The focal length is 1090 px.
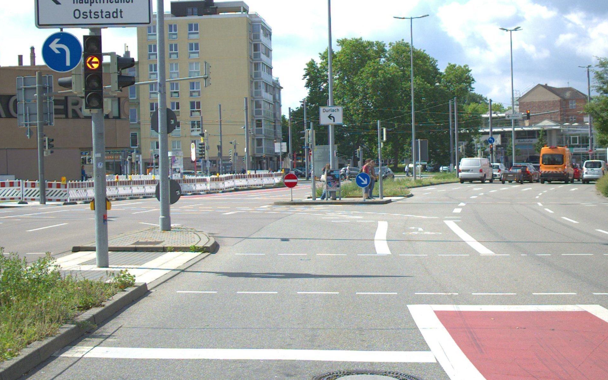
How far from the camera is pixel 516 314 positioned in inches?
443

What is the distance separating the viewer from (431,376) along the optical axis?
798 centimetres

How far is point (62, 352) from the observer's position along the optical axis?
28.5 feet

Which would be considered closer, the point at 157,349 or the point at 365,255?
the point at 157,349

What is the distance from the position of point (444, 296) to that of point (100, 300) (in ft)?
13.6

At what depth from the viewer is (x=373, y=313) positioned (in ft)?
37.2

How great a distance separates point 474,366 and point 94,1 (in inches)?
381

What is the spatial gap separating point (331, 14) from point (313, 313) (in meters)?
34.3

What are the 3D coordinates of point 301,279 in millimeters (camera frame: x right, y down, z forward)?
(-35, 1215, 14927)

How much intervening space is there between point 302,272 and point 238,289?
2486mm

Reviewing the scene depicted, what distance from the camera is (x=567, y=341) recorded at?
958 cm

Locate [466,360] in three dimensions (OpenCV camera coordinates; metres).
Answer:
(1.29, 1.34, 8.66)

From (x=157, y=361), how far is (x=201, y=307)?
324 cm

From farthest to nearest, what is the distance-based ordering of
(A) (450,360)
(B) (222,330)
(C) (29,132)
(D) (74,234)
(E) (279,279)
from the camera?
1. (C) (29,132)
2. (D) (74,234)
3. (E) (279,279)
4. (B) (222,330)
5. (A) (450,360)

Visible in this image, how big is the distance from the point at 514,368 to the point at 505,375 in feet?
1.16

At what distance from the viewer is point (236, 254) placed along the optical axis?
19.0 meters

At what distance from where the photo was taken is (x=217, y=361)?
8.52 m

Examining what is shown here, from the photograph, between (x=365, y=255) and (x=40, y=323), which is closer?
(x=40, y=323)

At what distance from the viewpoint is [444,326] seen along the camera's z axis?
10449 millimetres

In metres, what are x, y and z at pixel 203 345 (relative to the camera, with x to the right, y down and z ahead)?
(-0.86, 1.32, 9.34)

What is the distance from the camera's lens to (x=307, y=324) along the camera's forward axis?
417 inches

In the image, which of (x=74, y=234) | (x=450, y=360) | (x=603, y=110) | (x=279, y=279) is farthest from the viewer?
(x=603, y=110)

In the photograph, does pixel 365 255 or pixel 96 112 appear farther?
pixel 96 112
